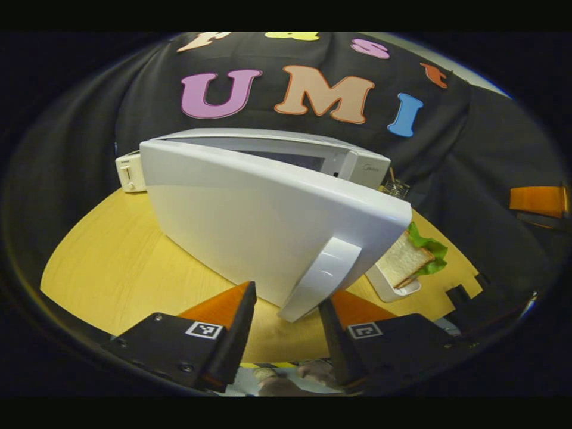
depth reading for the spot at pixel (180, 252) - 302 mm
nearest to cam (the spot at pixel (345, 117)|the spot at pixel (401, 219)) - the spot at pixel (401, 219)
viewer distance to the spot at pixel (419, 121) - 636 mm
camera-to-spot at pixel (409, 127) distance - 658 mm
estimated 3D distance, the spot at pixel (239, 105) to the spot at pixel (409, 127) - 743 mm
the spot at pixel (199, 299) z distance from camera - 233 mm
